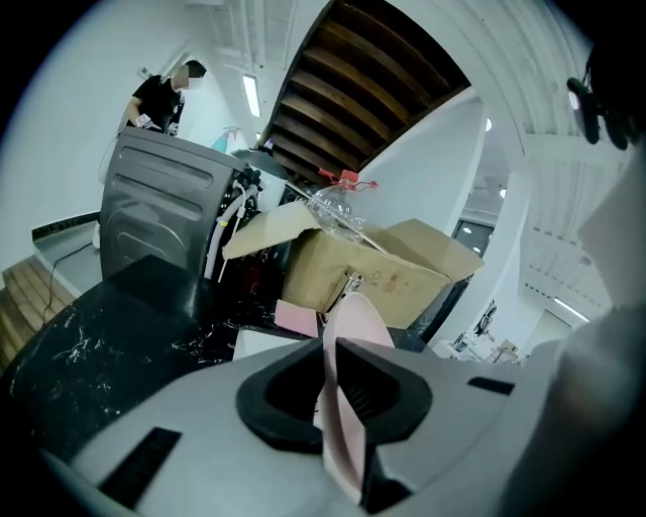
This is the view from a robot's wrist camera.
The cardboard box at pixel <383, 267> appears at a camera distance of 0.4 m.
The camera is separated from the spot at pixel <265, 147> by 1.0 m.
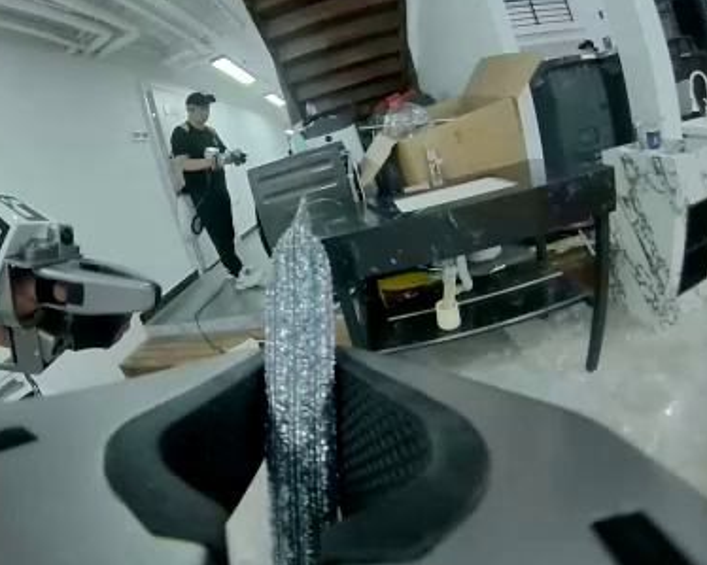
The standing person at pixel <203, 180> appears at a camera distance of 1.8 m.
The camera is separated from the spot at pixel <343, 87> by 2.6 m.
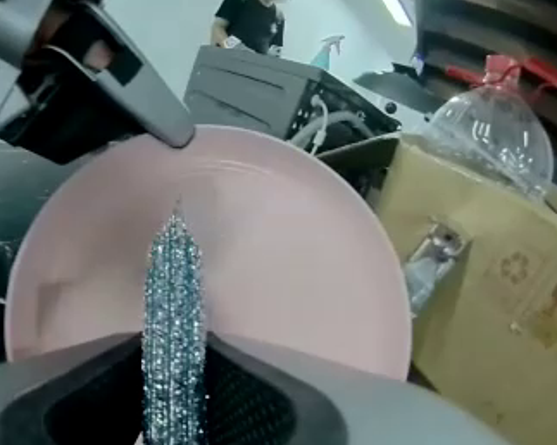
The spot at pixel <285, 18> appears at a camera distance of 2.2 m.
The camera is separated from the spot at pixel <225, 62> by 0.7 m.
